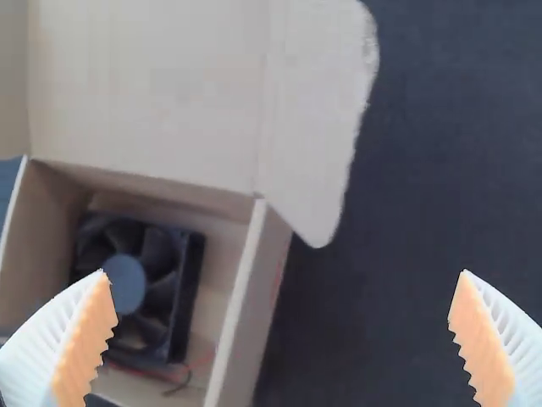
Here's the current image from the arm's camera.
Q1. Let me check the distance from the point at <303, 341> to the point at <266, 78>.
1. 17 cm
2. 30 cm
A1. 1.

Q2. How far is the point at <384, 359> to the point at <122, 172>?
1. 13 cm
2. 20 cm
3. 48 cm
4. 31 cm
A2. 2.

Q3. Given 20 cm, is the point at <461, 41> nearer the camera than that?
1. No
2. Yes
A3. 1.

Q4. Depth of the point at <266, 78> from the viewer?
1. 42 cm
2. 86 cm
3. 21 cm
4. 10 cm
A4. 3.

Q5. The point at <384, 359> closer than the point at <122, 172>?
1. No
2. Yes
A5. 1.

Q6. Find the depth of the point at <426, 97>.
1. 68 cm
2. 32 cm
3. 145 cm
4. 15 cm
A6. 2.

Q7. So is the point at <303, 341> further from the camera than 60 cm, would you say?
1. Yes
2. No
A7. 2.

